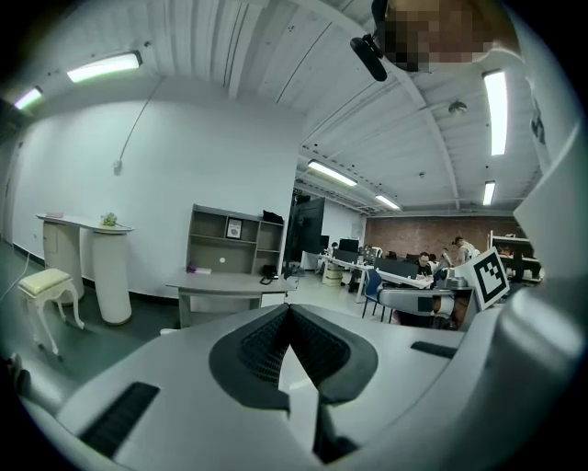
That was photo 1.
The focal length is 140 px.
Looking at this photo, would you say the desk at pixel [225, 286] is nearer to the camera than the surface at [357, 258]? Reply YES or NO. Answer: YES.
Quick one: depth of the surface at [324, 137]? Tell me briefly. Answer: The depth of the surface at [324, 137] is 7.0 feet.
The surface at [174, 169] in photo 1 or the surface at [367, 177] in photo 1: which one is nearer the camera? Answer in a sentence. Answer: Comparing how far the surface at [174, 169] in photo 1 and the surface at [367, 177] in photo 1 are from the camera, the nearer is the surface at [174, 169] in photo 1.
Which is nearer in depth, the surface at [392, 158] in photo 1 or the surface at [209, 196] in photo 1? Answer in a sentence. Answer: Between the surface at [209, 196] in photo 1 and the surface at [392, 158] in photo 1, the nearer to the camera turns out to be the surface at [209, 196] in photo 1.
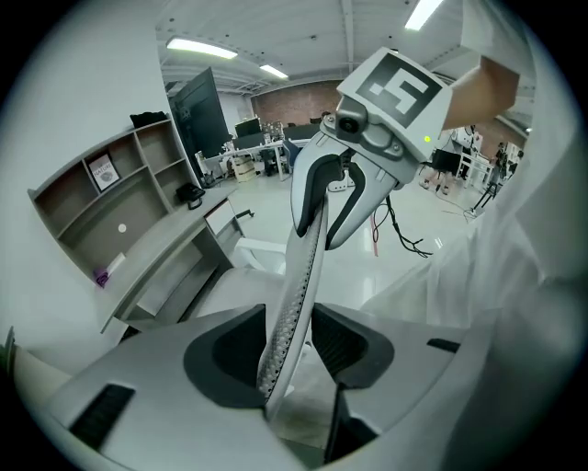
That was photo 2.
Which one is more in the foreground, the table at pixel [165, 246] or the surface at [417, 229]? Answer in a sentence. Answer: Of the table at pixel [165, 246] and the surface at [417, 229], the lower depth value goes to the table at pixel [165, 246].
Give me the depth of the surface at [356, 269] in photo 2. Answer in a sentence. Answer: The surface at [356, 269] in photo 2 lies at roughly 3.5 feet from the camera.
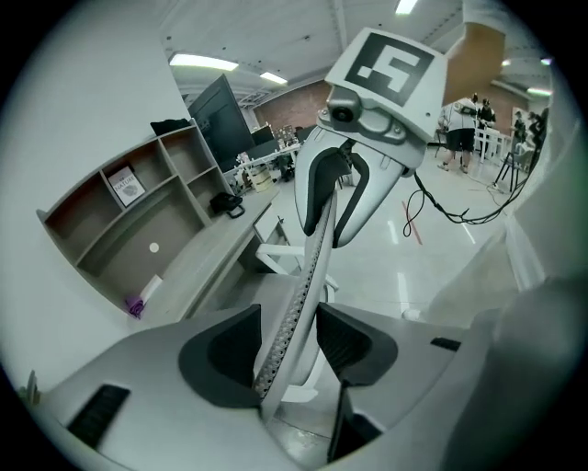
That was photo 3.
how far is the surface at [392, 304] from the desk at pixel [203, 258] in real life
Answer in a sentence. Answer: The surface at [392, 304] lies at a distance from the desk at pixel [203, 258] of about 3.6 feet.
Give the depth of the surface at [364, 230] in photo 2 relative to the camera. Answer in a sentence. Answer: The z-distance from the camera to the surface at [364, 230] in photo 2 is 4.6 feet.
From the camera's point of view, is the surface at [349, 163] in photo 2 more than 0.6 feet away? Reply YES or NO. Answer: NO.
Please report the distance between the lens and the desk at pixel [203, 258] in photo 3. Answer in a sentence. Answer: The desk at pixel [203, 258] in photo 3 appears at a camera distance of 1.7 feet.
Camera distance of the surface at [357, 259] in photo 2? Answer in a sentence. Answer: From the lens, the surface at [357, 259] in photo 2 is about 3.7 feet away.
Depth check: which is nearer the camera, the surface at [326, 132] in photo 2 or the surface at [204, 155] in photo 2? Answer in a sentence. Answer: Of the two, the surface at [326, 132] in photo 2 and the surface at [204, 155] in photo 2, the one nearest the camera is the surface at [326, 132] in photo 2.
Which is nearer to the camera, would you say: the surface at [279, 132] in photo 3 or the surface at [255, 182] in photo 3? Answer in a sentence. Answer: Of the two, the surface at [279, 132] in photo 3 and the surface at [255, 182] in photo 3, the one nearest the camera is the surface at [279, 132] in photo 3.
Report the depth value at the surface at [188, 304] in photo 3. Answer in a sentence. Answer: The estimated depth of the surface at [188, 304] in photo 3 from the camera is 1.2 feet.
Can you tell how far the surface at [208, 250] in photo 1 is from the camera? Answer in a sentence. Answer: From where the picture was taken, the surface at [208, 250] in photo 1 is about 4.0 feet away.
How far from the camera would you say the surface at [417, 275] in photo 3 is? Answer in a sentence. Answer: Seen from the camera, the surface at [417, 275] in photo 3 lies at a depth of 2.6 feet.
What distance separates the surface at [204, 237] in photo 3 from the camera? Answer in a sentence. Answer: From the lens, the surface at [204, 237] in photo 3 is about 2.2 feet away.
